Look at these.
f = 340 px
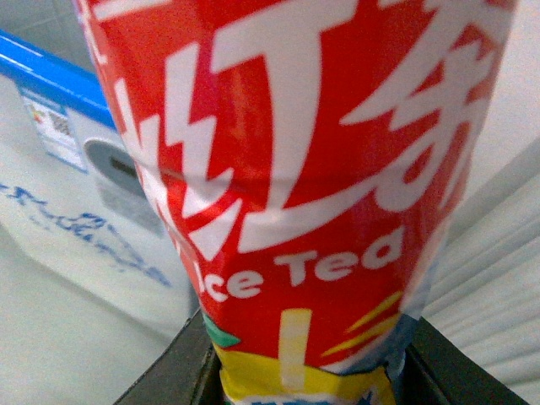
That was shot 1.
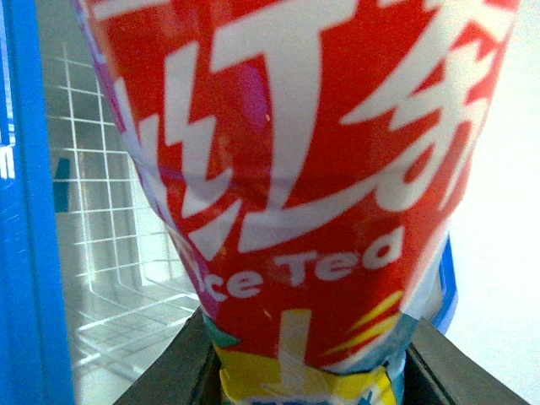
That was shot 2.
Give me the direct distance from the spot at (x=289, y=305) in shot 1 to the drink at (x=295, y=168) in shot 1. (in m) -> 0.026 m
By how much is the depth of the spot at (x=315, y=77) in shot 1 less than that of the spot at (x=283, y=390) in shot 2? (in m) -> 0.020 m
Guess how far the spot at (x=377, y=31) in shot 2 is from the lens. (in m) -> 0.044 m
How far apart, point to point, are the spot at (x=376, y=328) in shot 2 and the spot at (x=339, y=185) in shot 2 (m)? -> 0.030 m
